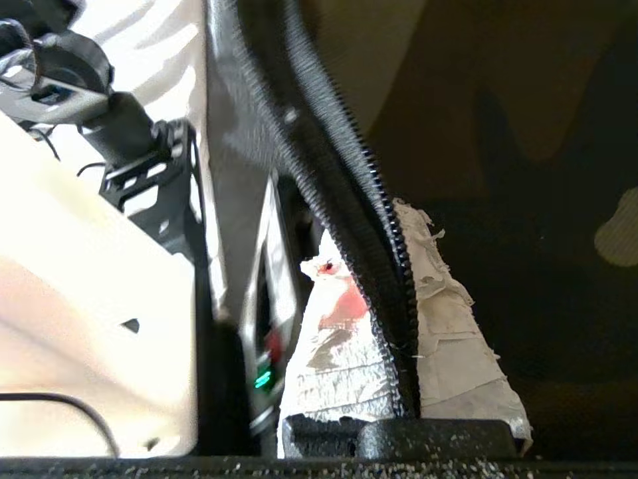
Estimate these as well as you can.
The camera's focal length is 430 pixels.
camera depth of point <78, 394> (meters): 0.299
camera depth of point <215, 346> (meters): 0.418
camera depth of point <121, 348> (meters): 0.328
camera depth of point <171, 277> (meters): 0.420
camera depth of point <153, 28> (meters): 0.669
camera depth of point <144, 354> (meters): 0.344
